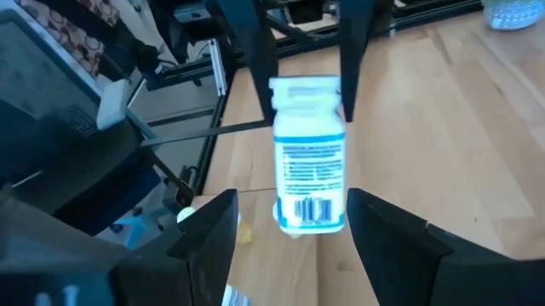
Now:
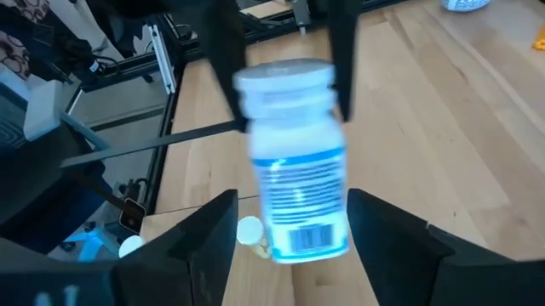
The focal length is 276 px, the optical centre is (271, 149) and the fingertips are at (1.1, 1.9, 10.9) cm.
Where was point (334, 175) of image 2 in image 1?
[335, 156]
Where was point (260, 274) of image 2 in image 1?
[288, 256]
